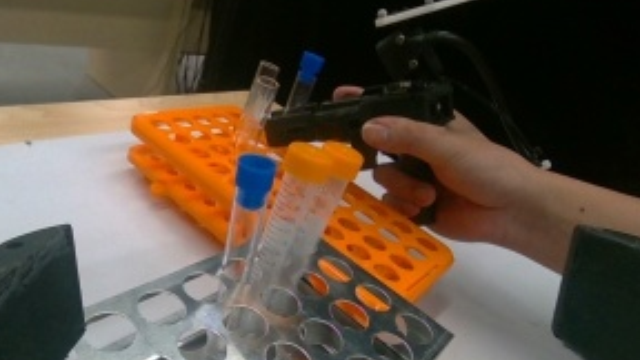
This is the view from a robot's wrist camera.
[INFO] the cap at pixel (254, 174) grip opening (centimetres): 1.4
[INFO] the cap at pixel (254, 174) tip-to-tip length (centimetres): 2.3
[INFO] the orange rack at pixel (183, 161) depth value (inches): 13.5
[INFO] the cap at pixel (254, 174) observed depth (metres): 0.189
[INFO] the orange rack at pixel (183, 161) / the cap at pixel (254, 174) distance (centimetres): 16.6
